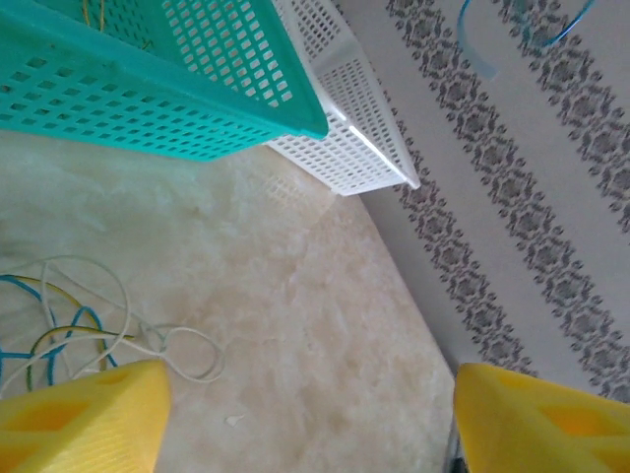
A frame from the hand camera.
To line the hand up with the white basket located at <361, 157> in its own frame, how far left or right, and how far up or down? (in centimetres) The gripper should go 5.6 centimetres to the right and 3.6 centimetres down.
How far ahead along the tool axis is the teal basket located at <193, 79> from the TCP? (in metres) Looks like 0.125 metres.
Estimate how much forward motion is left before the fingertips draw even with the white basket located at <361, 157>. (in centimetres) Something like 36.4 centimetres.
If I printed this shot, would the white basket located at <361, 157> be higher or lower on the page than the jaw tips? In the shot, the white basket located at <361, 157> appears higher than the jaw tips.
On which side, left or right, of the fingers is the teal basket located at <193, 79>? Should be left.
